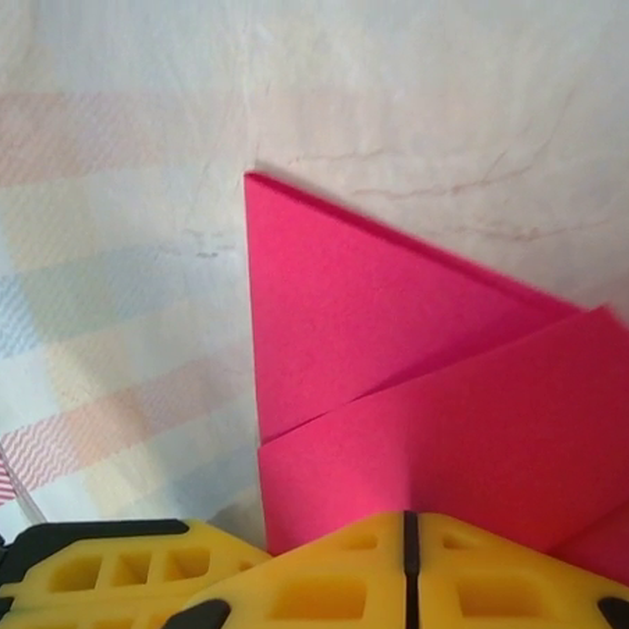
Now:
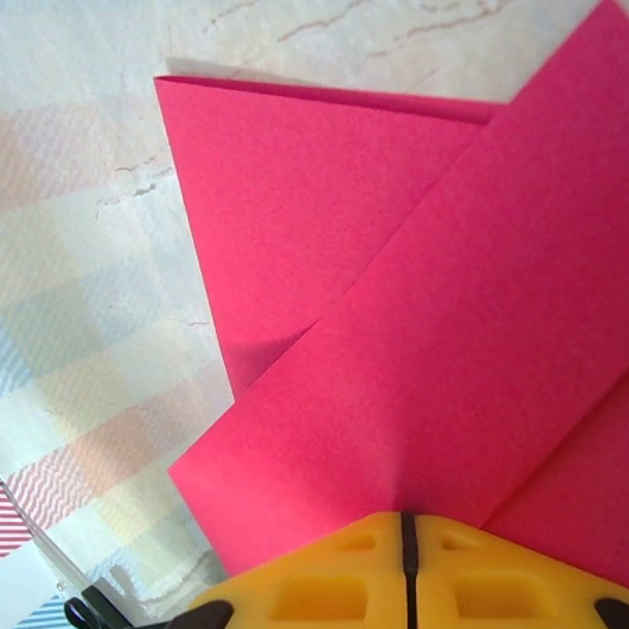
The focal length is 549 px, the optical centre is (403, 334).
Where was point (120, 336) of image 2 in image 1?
[154, 356]
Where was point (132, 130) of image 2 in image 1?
[206, 207]
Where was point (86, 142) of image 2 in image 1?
[160, 200]
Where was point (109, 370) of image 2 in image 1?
[135, 380]
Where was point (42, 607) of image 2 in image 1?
hidden
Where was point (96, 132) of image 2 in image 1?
[172, 196]
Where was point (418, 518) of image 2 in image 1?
on the gripper
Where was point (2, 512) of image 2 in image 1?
out of view
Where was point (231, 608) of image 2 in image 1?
on the gripper
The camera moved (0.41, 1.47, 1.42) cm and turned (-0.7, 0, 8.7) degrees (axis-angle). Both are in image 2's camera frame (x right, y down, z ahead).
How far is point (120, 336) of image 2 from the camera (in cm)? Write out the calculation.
Match in image 1: (154, 356)
Lens distortion: small
Corrected for the turn = (154, 356) rotated by (0.7, 0, -8.7) degrees = (160, 387)
Shift in y = 387 − 336 = 51 px
Pixels from centre = 387 − 334 = 53 px
Depth = (focal length × move down − pixels from centre × move ahead) ÷ shift = (549 × 1.47 − 53 × 1.42) ÷ 51 = (807.03 − 75.26) ÷ 51 = 731.77 ÷ 51 = 14.3 cm
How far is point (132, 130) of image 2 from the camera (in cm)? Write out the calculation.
Match in image 1: (206, 207)
Lens distortion: small
Corrected for the turn = (206, 207) rotated by (0.7, 0, -8.7) degrees = (188, 231)
Shift in y = 231 − 130 = 101 px
Pixels from centre = 231 − 334 = -103 px
Depth = (focal length × move down − pixels from centre × move ahead) ÷ shift = (549 × 1.47 − (-103) × 1.42) ÷ 101 = (807.03 − (-146.26)) ÷ 101 = 953.29 ÷ 101 = 9.4 cm
